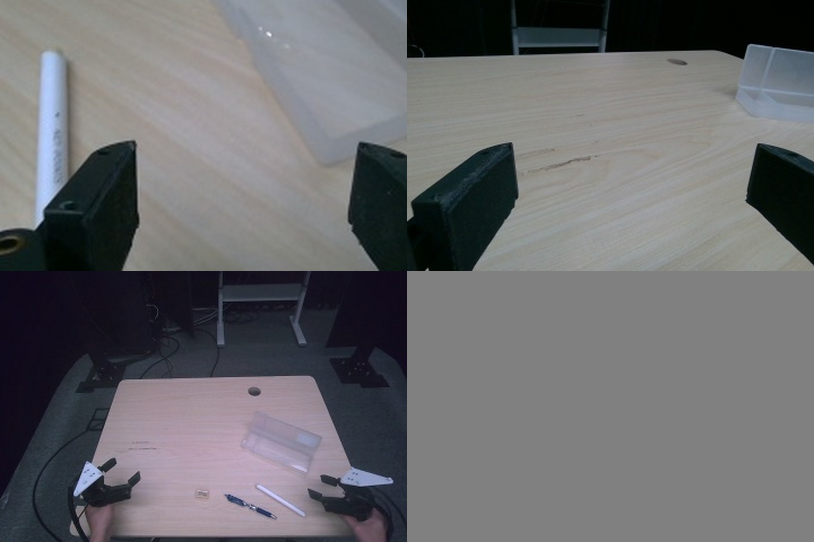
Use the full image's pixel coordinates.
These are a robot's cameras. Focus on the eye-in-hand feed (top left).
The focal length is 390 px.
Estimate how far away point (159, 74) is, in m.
0.207
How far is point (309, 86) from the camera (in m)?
0.191
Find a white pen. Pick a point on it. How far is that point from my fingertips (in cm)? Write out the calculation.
Where the fingertips would meet: at (237, 161), depth ≈ 11.2 cm
White pen: at (52, 127), depth ≈ 17.7 cm
Forward = object depth - fingertip depth = 17.7 - 11.2 = 6.5 cm
Right of the fingertips ≈ -7.9 cm
Down from the fingertips ≈ -1.2 cm
Total distance = sqrt(forward^2 + right^2 + down^2) = sqrt(6.5^2 + (-7.9)^2 + (-1.2)^2) = 10.3 cm
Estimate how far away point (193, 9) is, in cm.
23.9
